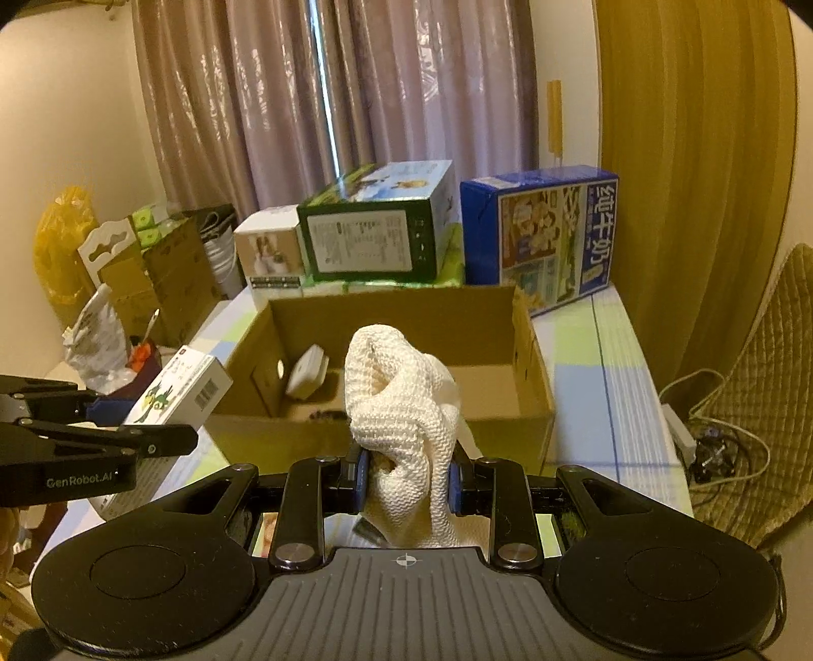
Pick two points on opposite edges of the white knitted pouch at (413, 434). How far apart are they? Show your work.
Actual size: about 3.3 cm
Endpoints: (352, 437), (458, 433)
Size in the image = sqrt((458 - 352)^2 + (437 - 433)^2) = 106 px
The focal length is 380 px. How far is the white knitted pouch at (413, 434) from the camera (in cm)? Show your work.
Distance from the camera = focal length * actual size / size in the image = 380 * 3.3 / 106 = 11.8 cm
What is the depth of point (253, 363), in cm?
44.9
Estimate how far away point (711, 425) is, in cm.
70.5
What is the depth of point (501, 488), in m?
0.081
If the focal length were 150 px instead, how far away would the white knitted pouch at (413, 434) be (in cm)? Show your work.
Distance from the camera = focal length * actual size / size in the image = 150 * 3.3 / 106 = 4.7 cm
